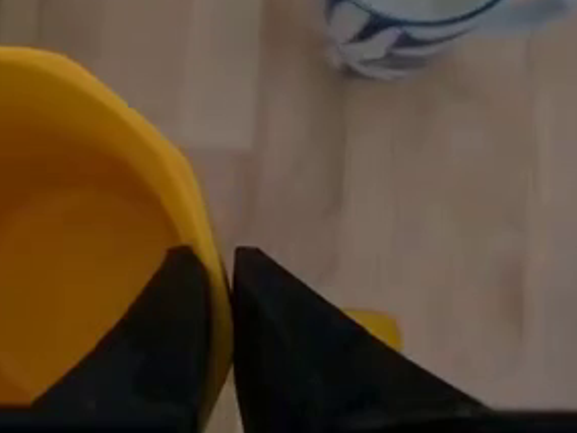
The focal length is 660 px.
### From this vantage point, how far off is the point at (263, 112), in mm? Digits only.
364

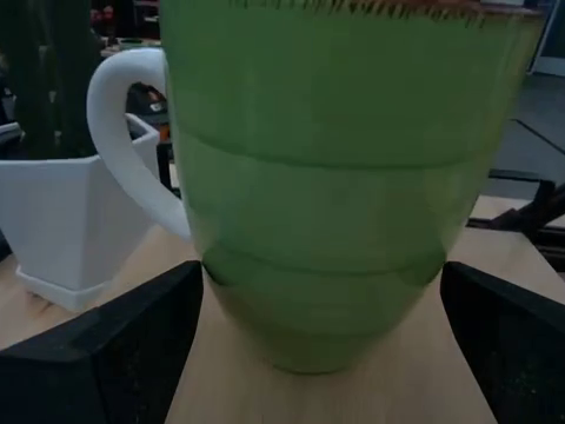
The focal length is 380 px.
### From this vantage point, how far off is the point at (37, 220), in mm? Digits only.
296

